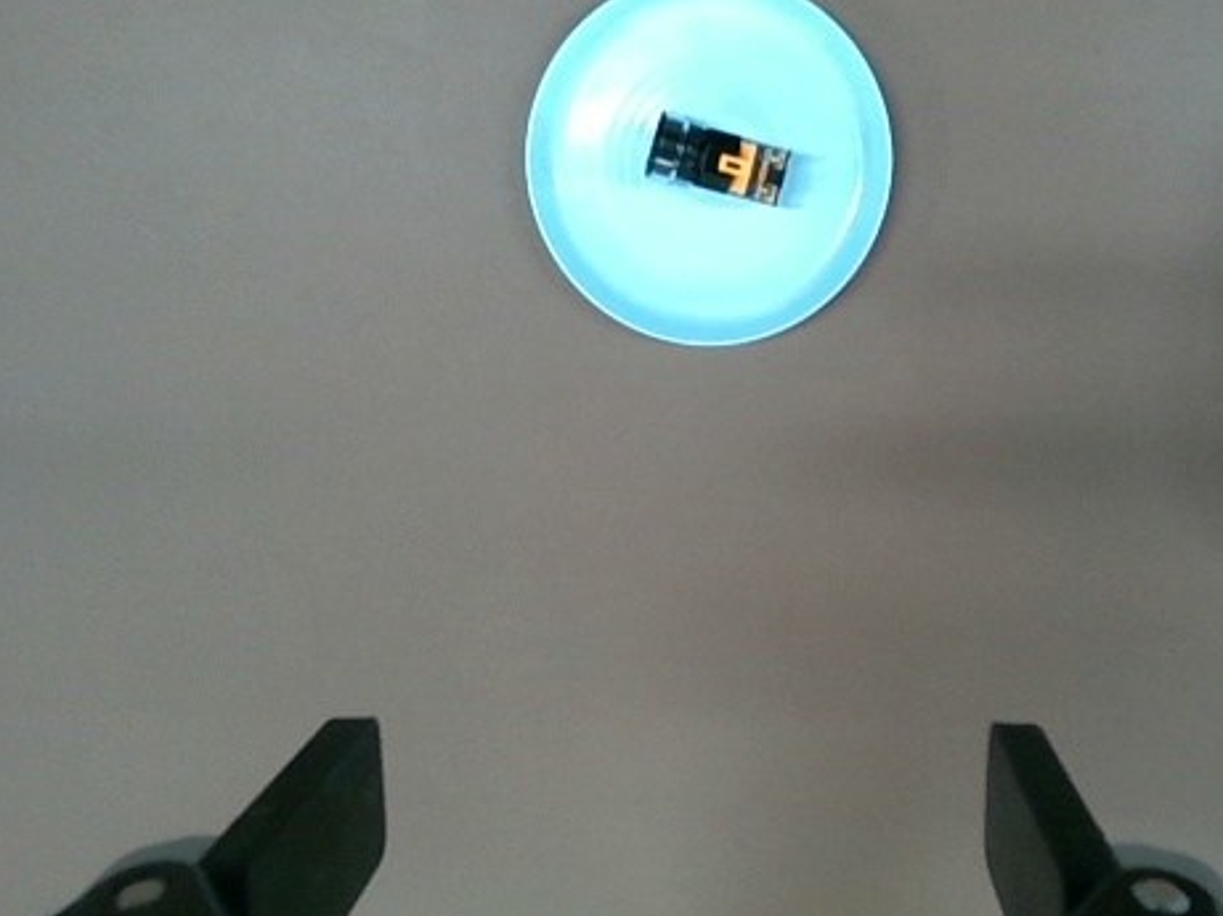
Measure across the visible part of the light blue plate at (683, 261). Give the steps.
Physical span ≈ 18.4 cm
Edges: (526, 157), (890, 157)
Apparent span = 890 − 526 = 364 px
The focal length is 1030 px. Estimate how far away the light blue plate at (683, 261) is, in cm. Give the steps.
Depth = focal length × physical span ÷ apparent span = 1030 × 18.4 ÷ 364 = 52.1 cm
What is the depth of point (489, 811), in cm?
61.8
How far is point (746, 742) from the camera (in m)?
0.605
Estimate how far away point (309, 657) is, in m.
0.599
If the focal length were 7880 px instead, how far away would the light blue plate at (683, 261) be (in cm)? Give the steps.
Depth = focal length × physical span ÷ apparent span = 7880 × 18.4 ÷ 364 = 398.3 cm
